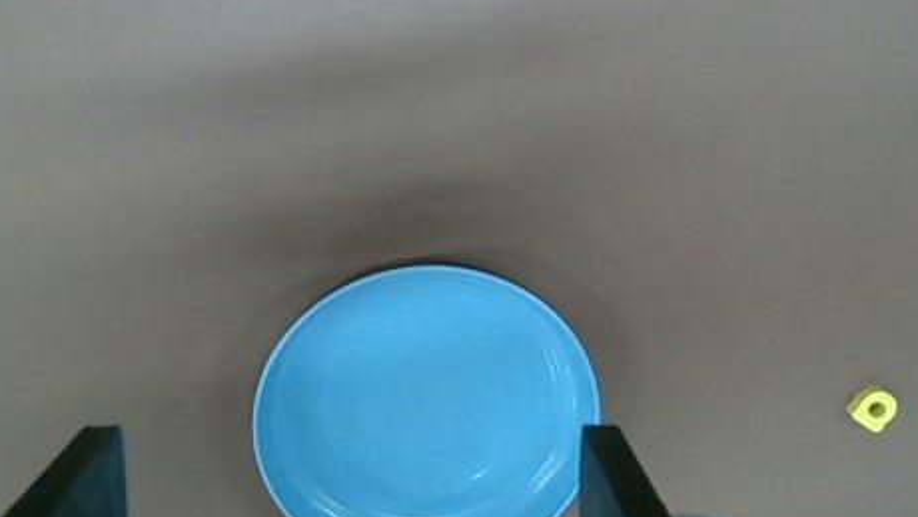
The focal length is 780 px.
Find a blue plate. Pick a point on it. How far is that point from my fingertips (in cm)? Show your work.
Where the fingertips would meet: pixel (354, 443), depth ≈ 16.4 cm
Blue plate: pixel (426, 402), depth ≈ 45.6 cm
Ahead = object depth - fingertip depth = 45.6 - 16.4 = 29.2 cm
Right of the fingertips ≈ 2.4 cm
Down from the fingertips ≈ 8.6 cm
Straight-line distance = √(ahead² + right² + down²) = √(29.2² + 2.4² + 8.6²) = 30.5 cm
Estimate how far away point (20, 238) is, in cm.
42.9
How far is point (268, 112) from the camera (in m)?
0.420
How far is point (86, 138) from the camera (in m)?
0.418
